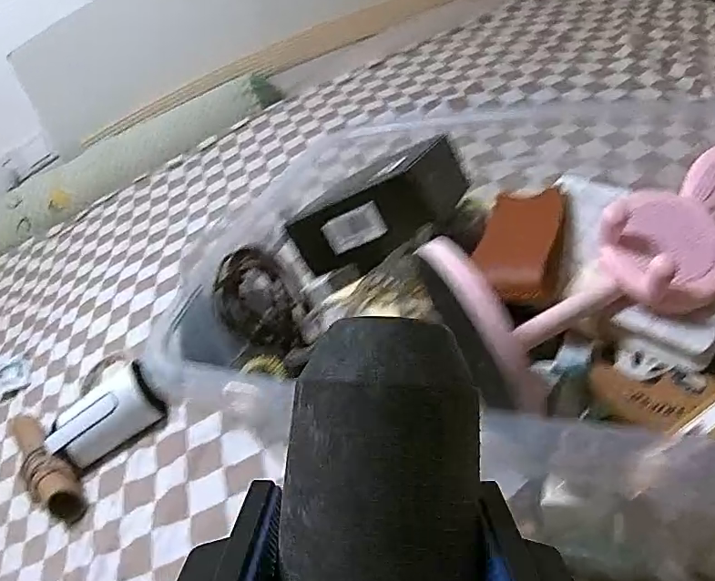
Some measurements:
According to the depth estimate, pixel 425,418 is 9.2 centimetres from the camera.
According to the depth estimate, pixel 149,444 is 53.7 centimetres from the camera.
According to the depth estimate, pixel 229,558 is 8.6 centimetres from the camera.
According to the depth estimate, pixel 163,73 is 119.7 centimetres from the camera.
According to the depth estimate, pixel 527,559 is 8.5 centimetres from the camera.
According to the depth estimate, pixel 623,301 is 26.0 centimetres from the camera.
